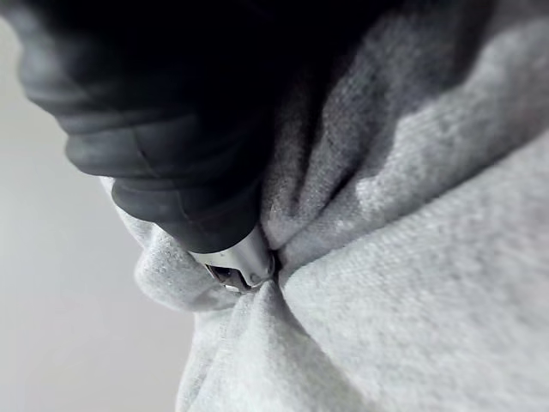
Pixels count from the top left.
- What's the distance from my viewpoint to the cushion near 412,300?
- 56 millimeters
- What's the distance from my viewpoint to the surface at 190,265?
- 92 millimeters
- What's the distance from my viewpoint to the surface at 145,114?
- 50 millimeters
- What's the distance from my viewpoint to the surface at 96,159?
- 62 millimeters
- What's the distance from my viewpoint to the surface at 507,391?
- 40 millimeters
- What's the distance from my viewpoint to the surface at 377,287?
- 60 millimeters
